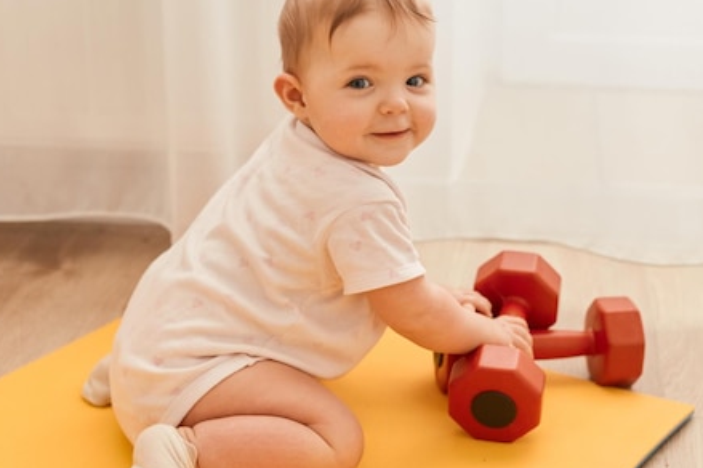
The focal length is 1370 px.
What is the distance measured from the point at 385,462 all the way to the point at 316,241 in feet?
0.70

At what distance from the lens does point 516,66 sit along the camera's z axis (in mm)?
1698

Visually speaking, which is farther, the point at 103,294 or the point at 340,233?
the point at 103,294

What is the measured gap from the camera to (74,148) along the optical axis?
1.84m

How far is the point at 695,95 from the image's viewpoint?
165cm

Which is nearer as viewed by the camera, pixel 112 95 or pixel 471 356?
pixel 471 356

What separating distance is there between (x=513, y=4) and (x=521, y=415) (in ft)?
2.02

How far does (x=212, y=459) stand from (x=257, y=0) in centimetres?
73

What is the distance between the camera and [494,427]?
125 centimetres

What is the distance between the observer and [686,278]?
66.2 inches

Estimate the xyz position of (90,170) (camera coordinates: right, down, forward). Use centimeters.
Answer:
(-35, -9, 184)

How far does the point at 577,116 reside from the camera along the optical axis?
171cm

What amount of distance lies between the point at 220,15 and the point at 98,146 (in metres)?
0.28

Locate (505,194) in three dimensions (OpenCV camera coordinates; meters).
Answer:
(0.20, -0.05, 1.77)

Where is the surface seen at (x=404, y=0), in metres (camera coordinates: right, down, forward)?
(0.05, -0.20, 1.18)

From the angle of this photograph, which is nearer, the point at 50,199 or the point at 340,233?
the point at 340,233

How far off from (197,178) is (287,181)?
1.73ft

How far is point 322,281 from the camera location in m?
1.24

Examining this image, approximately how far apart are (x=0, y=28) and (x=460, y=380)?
890mm

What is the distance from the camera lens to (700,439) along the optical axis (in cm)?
130

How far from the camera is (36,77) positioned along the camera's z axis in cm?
182
